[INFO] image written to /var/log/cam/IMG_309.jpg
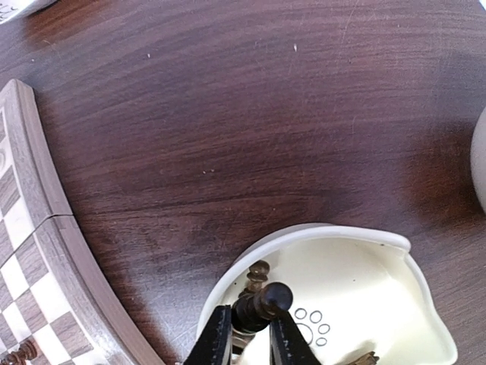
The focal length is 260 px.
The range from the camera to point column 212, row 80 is 162mm.
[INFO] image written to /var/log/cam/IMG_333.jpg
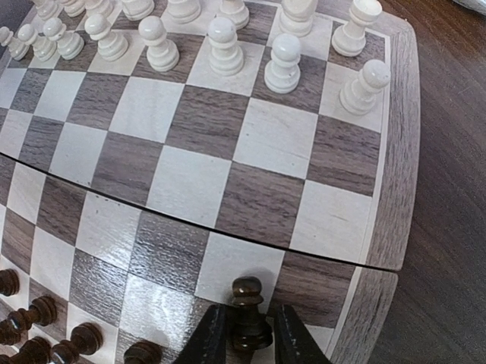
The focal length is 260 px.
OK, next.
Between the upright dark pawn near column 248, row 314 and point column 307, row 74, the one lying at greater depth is point column 307, row 74.
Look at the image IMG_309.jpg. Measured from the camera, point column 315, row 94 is 157mm away.
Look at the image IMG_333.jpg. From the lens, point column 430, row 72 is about 137mm away.
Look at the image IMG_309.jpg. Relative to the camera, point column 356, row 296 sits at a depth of 131mm.
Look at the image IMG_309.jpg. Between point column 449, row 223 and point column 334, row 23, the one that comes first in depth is point column 449, row 223.
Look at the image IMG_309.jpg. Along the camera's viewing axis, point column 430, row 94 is 152mm out.
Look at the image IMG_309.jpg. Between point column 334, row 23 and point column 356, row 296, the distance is 190mm.
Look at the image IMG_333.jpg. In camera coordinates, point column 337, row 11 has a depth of 116mm.
